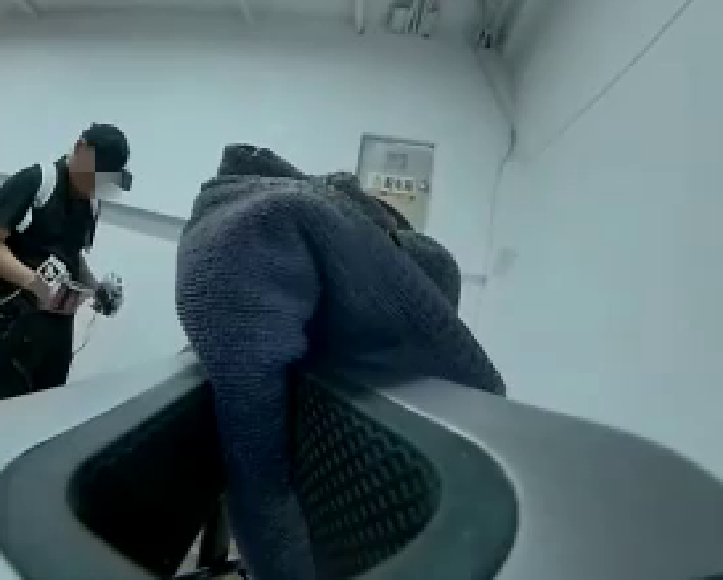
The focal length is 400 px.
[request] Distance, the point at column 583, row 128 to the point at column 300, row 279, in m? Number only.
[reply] 1.90
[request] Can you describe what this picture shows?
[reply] In a pale-walled room, someone in a dark textured top leans over a light surface with an arm reaching down into a dark opening, while a person in a black cap stands at the left holding some equipment.
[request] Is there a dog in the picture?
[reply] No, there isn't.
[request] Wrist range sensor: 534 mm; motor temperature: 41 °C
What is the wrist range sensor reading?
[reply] 534 mm
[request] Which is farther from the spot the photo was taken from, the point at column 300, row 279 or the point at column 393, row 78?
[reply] point at column 393, row 78
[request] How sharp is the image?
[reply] Fairly soft and slightly blurry.
